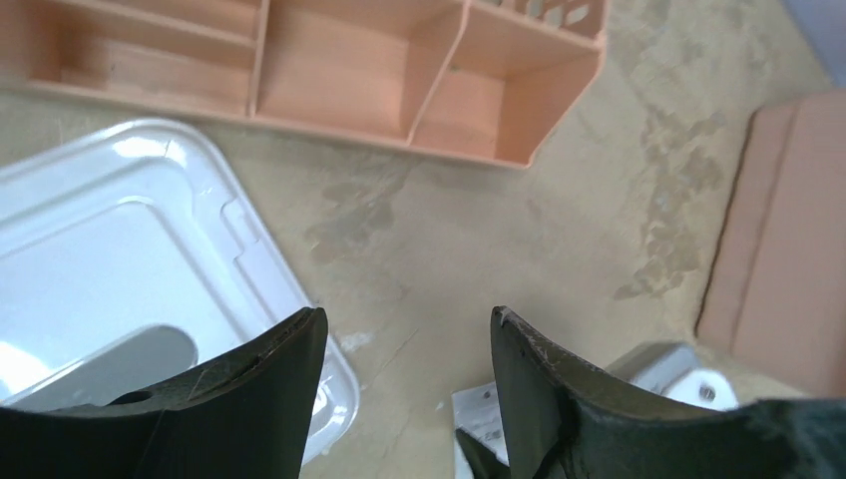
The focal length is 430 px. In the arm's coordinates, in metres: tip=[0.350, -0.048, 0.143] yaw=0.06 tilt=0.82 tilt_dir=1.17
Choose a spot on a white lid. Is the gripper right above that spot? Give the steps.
White lid: at (142, 259)
Spot straight below the gripper: (324, 261)
Gap right in the picture ≈ -0.093 m
Gap up in the picture ≈ 0.009 m
Picture right, in the arm's axes = (cos(yaw), sin(yaw)) = (cos(0.06), sin(0.06)) = (0.998, 0.060)
Picture up, in the arm's axes = (-sin(yaw), cos(yaw)) = (-0.060, 0.998)
Move = gap right × picture right + gap up × picture up = -0.093 × (0.998, 0.060) + 0.009 × (-0.060, 0.998) = (-0.093, 0.003) m
New position = tip + move = (0.350, -0.048) + (-0.093, 0.003) = (0.257, -0.045) m
Distance to move = √((-0.093)² + 0.003²) = 0.093 m
Lined up (within 0.02 m)? 0.093 ≥ 0.02, so no
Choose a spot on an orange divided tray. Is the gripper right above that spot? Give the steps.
Orange divided tray: at (462, 100)
Spot straight below the gripper: (324, 261)
Gap right in the picture ≈ 0.090 m
Gap up in the picture ≈ 0.104 m
Picture right, in the arm's axes = (cos(yaw), sin(yaw)) = (cos(0.06), sin(0.06)) = (0.998, 0.060)
Picture up, in the arm's axes = (-sin(yaw), cos(yaw)) = (-0.060, 0.998)
Move = gap right × picture right + gap up × picture up = 0.090 × (0.998, 0.060) + 0.104 × (-0.060, 0.998) = (0.084, 0.109) m
New position = tip + move = (0.350, -0.048) + (0.084, 0.109) = (0.434, 0.061) m
Distance to move = √(0.084² + 0.109²) = 0.138 m
Lined up (within 0.02 m)? 0.138 ≥ 0.02, so no
